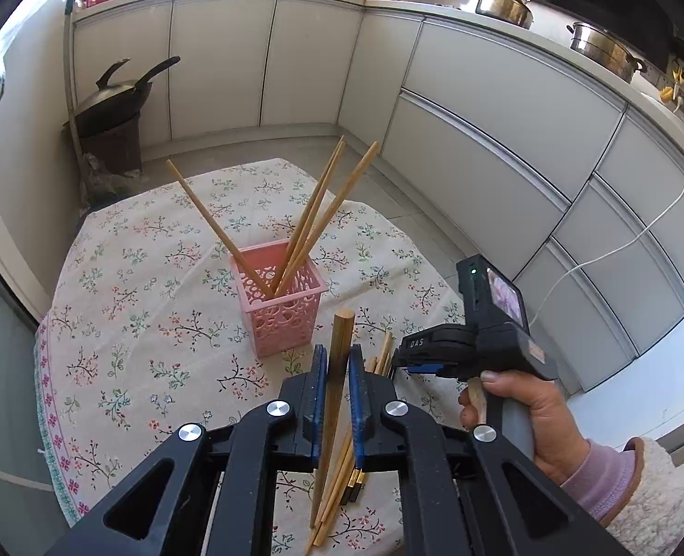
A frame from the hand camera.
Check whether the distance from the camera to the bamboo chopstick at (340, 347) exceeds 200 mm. No
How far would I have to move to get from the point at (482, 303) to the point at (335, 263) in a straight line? 248 mm
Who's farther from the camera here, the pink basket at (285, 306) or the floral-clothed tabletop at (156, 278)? The floral-clothed tabletop
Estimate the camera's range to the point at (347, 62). 1048 mm
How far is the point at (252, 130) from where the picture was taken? 1138 mm
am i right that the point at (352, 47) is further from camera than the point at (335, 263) Yes
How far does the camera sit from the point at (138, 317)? 292 mm
